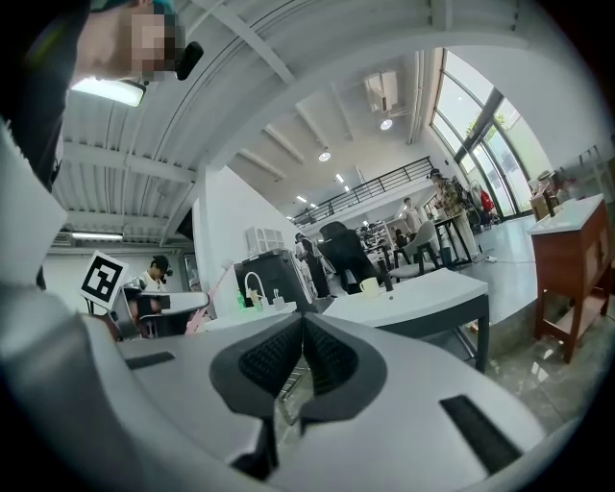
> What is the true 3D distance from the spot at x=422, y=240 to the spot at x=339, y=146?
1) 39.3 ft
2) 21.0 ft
2) 21.0 ft
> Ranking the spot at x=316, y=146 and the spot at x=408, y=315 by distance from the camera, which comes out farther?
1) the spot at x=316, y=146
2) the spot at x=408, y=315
1) the spot at x=316, y=146
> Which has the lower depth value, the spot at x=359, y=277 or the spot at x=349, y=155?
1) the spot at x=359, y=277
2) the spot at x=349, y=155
1) the spot at x=359, y=277
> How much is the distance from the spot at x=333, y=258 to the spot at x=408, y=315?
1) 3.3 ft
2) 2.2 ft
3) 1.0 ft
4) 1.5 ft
1) 3.3 ft
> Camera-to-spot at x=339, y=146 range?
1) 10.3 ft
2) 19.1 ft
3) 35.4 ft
2) 19.1 ft
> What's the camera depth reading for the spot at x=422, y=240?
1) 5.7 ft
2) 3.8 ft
2) 3.8 ft
